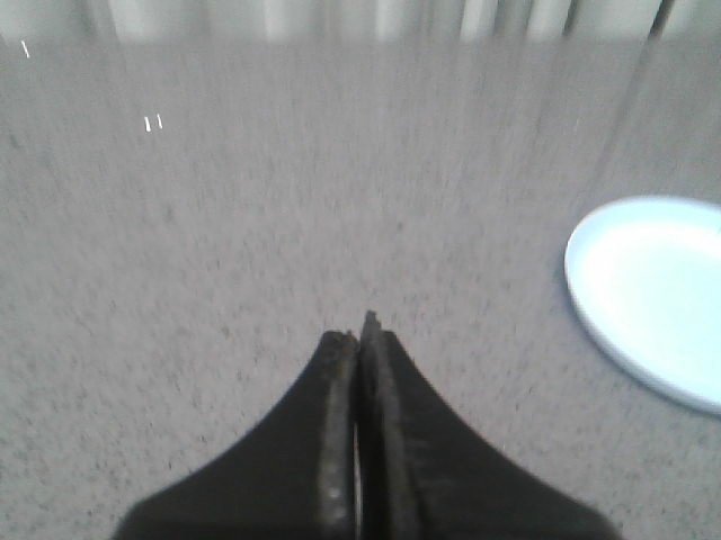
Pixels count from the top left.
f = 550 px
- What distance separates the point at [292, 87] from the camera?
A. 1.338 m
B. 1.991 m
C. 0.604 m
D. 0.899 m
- C
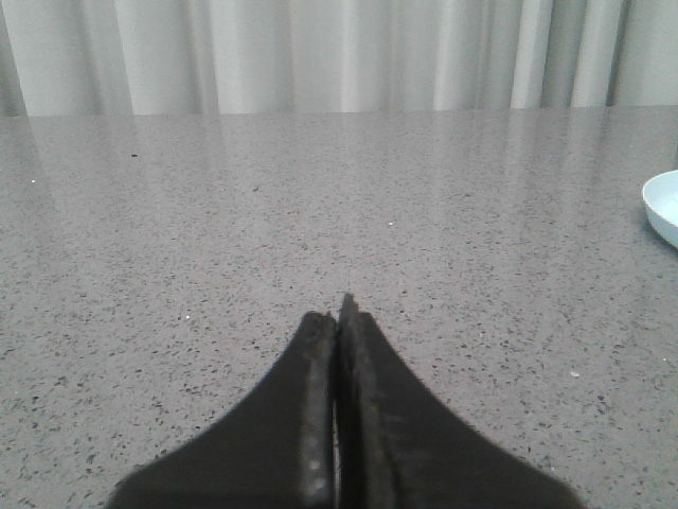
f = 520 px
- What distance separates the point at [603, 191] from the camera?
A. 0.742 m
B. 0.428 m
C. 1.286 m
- B
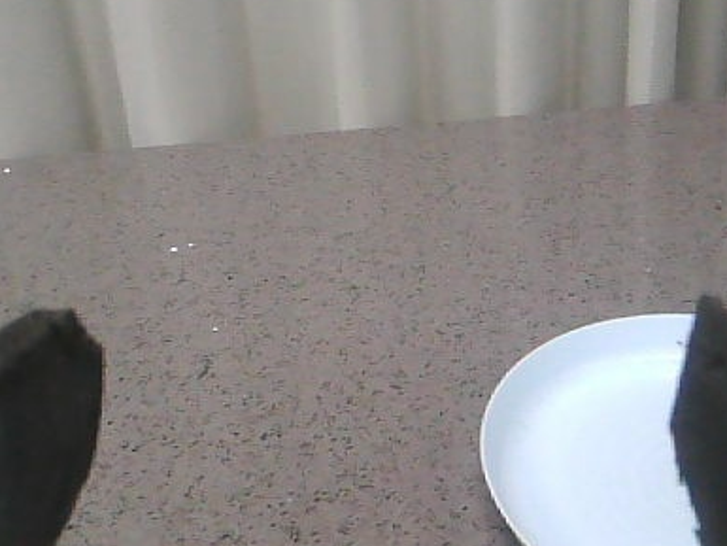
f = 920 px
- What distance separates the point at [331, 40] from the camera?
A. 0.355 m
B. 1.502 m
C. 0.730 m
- C
